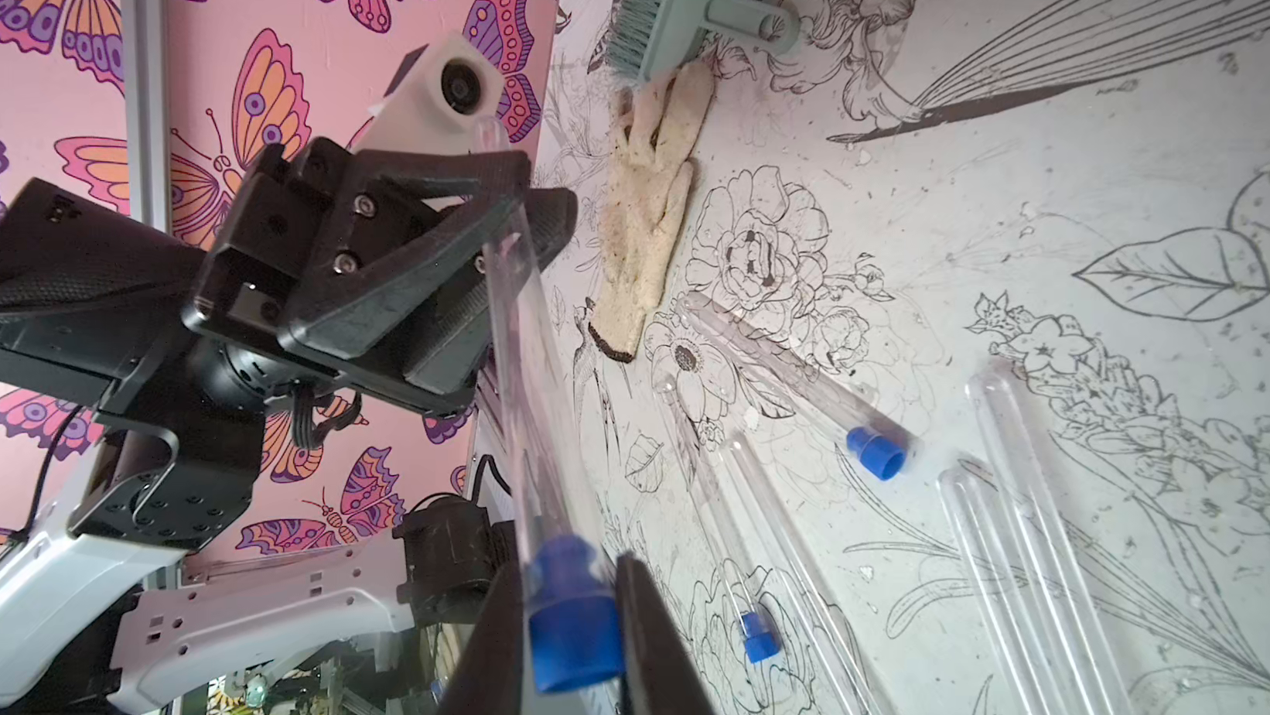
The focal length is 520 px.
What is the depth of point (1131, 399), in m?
0.164
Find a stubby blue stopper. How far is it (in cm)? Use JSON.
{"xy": [576, 620], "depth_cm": 8.1}
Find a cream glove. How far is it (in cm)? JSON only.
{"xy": [658, 120], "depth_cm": 36.6}
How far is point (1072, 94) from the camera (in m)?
0.180
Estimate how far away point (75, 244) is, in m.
0.182
